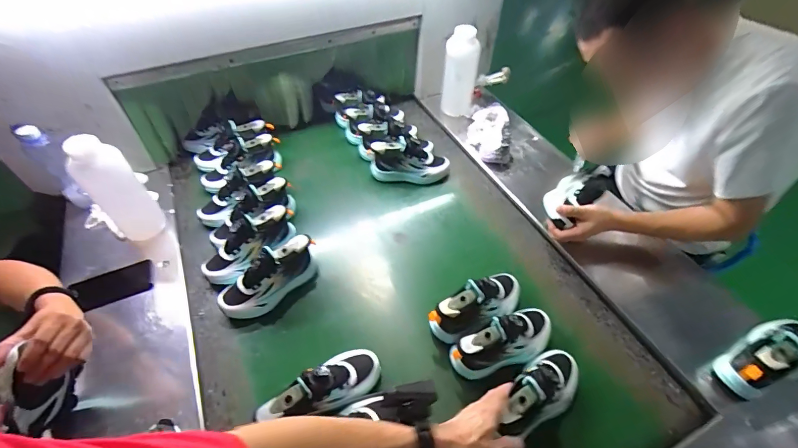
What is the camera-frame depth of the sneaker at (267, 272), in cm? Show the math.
Opposite edges: (223, 312), (313, 241)
Real span across the view ≈ 23.7 cm
Span in pixels = sqrt((313 - 223)^2 + (312 - 241)^2) = 115 px
Focal length ≈ 380 px
Depth = focal length * real span / span in pixels = 380 * 23.7 / 115 = 78.3 cm
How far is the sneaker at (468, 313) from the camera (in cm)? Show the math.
Opposite edges: (430, 328), (518, 280)
Real span across the view ≈ 19.6 cm
Span in pixels = sqrt((518 - 430)^2 + (328 - 280)^2) = 100 px
Depth = focal length * real span / span in pixels = 380 * 19.6 / 100 = 74.5 cm
